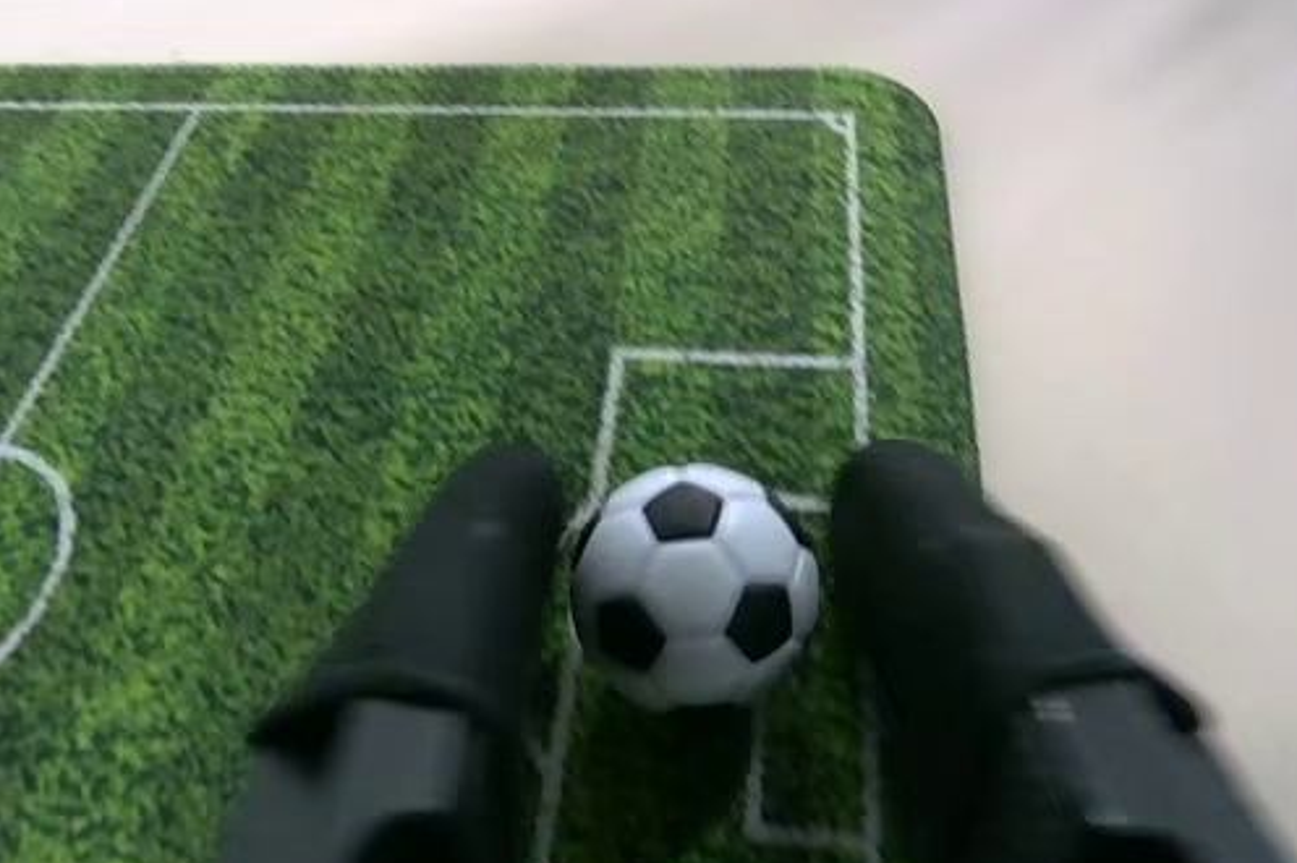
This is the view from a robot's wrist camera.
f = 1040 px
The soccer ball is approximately 0.021 m in width.
